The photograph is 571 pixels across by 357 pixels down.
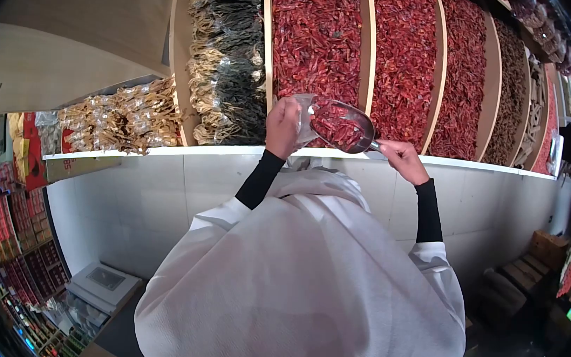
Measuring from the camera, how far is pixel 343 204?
0.421 metres

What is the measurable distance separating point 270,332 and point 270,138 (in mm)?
321

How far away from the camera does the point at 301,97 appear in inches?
16.65

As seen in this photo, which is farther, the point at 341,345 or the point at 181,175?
the point at 181,175

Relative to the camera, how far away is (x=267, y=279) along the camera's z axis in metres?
0.227

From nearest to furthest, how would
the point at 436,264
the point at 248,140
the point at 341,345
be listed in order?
1. the point at 341,345
2. the point at 436,264
3. the point at 248,140

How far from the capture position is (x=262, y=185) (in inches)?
16.48

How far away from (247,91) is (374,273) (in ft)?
1.828

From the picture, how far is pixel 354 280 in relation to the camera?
0.720 ft

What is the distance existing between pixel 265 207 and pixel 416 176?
12.24 inches

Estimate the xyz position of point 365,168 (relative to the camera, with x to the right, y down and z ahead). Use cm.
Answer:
(59.3, -7.3, 153.0)

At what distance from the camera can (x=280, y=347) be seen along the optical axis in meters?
0.149

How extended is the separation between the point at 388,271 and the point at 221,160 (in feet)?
5.184

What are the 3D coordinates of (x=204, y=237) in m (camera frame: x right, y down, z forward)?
(-0.139, 0.101, 0.346)

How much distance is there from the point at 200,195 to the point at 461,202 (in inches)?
99.64

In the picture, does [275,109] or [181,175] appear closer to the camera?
[275,109]

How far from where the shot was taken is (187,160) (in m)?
1.521

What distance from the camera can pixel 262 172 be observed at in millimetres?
412

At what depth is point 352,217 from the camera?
0.397 meters

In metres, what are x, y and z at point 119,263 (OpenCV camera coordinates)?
(-1.873, 0.959, 1.764)

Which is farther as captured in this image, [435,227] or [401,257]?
[435,227]

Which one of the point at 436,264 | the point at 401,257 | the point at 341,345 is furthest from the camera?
the point at 436,264

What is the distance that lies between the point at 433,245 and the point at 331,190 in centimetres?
28.3
